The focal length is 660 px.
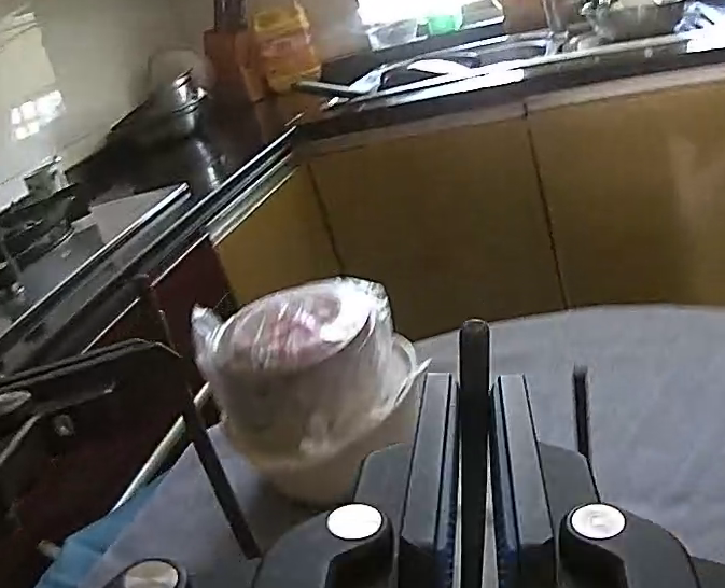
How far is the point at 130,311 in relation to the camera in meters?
0.776

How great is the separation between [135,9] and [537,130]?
3.805 feet

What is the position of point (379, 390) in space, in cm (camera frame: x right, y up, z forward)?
(1.3, -7.8, 53.3)

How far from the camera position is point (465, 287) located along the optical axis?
4.173 ft

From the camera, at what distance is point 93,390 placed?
0.141 m

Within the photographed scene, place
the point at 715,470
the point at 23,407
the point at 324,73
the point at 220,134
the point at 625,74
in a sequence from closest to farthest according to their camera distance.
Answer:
the point at 23,407
the point at 715,470
the point at 625,74
the point at 220,134
the point at 324,73

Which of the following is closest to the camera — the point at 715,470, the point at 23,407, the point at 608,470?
the point at 23,407

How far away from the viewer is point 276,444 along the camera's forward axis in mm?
518

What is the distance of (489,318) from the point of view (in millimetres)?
1293

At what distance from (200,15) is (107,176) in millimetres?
642

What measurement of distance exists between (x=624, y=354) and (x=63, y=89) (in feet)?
4.339

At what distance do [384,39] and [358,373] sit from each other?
4.356 ft

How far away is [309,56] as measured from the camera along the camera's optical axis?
64.39 inches

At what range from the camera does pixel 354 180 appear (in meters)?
1.230

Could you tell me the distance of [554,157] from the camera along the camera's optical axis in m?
1.094

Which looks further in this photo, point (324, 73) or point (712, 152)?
point (324, 73)

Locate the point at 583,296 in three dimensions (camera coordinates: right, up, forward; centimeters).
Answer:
(41.7, -1.0, 121.0)

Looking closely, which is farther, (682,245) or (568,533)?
(682,245)

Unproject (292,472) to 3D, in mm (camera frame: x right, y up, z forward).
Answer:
(-59, -145, 524)

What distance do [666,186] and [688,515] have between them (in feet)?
2.557

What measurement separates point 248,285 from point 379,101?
43.1 centimetres

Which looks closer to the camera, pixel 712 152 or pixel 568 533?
pixel 568 533

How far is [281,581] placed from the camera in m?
0.074
